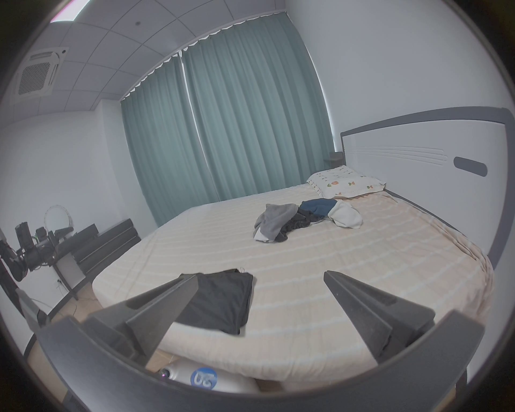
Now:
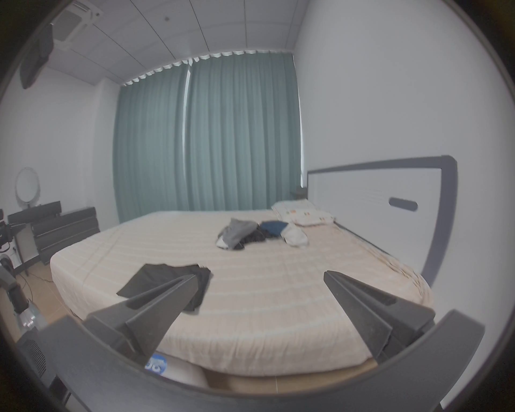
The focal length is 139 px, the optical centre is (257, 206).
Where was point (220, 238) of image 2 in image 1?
[258, 230]
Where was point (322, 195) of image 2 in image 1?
[364, 159]
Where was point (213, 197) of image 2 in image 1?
[242, 181]
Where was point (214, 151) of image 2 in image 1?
[232, 134]
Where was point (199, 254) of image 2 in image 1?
[238, 252]
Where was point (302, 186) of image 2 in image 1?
[337, 150]
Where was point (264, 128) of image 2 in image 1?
[279, 96]
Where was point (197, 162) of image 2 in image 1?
[217, 150]
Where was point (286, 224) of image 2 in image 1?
[333, 202]
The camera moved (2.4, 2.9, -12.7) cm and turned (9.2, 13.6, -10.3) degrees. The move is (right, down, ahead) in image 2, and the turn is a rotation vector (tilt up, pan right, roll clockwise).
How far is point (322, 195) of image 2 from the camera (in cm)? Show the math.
Match in image 1: (364, 159)
Lens distortion: too large to triangulate
Depth by eye ~ 123.4 cm
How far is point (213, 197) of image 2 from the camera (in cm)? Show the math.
Match in image 1: (242, 181)
Lens distortion: small
Corrected for the turn = (242, 181) rotated by (-9.2, -13.6, 10.3) degrees = (211, 197)
Parallax in x = 211 - 213 = -2 px, too small to triangulate
Depth by eye ~ 195.8 cm
